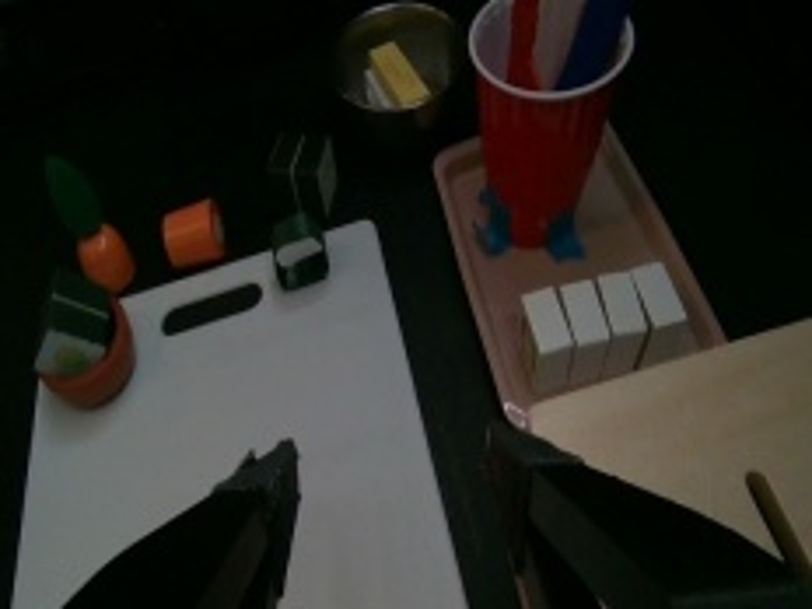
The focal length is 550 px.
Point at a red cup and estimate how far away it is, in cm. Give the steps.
Position in the image: (551, 103)
Endpoints: (481, 115), (607, 115)
Span in pixels = 607 - 481 = 126 px
Physical span: about 7.8 cm
Depth = focal length * physical span / span in pixels = 550 * 7.8 / 126 = 34.0 cm
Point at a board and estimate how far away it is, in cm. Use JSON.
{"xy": [351, 505], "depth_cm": 34.4}
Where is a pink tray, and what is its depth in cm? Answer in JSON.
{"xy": [670, 243], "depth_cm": 39.2}
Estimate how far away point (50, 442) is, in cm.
39.6
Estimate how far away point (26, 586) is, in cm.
34.6
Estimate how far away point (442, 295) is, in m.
0.413
